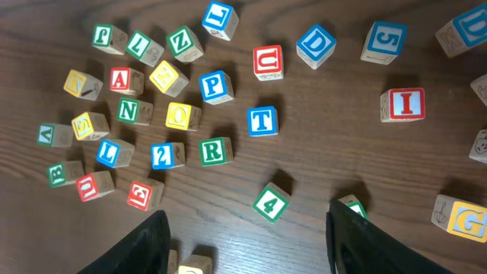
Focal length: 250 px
- Which way must the yellow cube seen at (183, 118) move to reach the red-lettered cube seen at (403, 109), left or right?
- Right
- Is the direct distance between the yellow block seen at (164, 75) and the gripper's fingertips over 170 millimeters? Return a boolean.
- True
- fingertips past the red-lettered cube seen at (403, 109) after moving the gripper 300 millimeters forward? Return a boolean.
- True
- The yellow block seen at (164, 75) remains still. In the picture, must the yellow cube seen at (183, 118) travel down or up to get to it?
- Up
